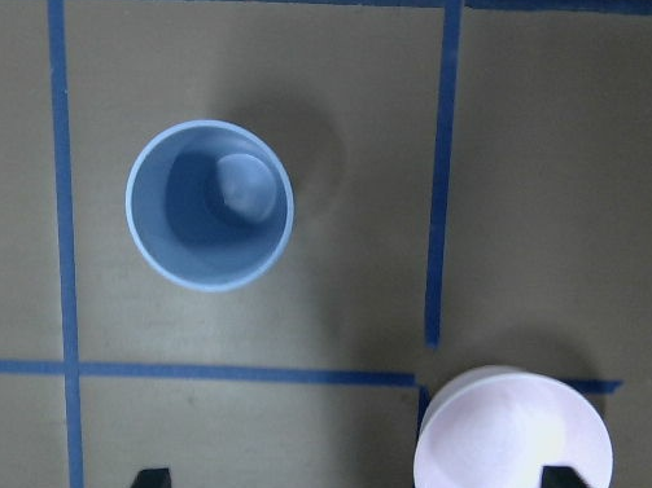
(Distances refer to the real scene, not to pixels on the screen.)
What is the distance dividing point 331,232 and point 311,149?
5.4cm

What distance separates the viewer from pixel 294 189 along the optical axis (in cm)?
38.0

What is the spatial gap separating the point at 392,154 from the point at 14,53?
0.24 m

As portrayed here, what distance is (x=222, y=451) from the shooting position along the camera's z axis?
408mm

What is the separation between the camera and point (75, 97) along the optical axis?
370 millimetres

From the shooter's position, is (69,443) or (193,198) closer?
(193,198)

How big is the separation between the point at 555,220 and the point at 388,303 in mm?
118

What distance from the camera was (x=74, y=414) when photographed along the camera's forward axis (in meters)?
0.40

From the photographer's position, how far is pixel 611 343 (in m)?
0.40

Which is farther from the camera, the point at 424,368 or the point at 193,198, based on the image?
the point at 424,368

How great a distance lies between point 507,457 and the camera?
0.41 meters

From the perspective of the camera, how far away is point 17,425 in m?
0.41

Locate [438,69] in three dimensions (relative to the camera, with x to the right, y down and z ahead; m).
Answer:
(0.068, -0.106, 0.367)

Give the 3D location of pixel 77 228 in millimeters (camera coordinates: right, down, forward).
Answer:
(-160, -10, 384)

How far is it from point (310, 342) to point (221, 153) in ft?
0.44

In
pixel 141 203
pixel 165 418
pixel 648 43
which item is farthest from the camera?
pixel 165 418

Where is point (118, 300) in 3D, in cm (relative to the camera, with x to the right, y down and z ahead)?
(-13.7, 3.8, 39.2)

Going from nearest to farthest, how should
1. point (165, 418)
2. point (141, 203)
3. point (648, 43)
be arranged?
1. point (141, 203)
2. point (648, 43)
3. point (165, 418)

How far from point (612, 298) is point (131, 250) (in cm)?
31.2

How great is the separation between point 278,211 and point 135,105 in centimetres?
11.0

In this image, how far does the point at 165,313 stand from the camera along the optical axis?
0.39 metres

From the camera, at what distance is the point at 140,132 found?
1.228 ft

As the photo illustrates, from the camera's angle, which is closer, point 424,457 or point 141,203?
point 141,203
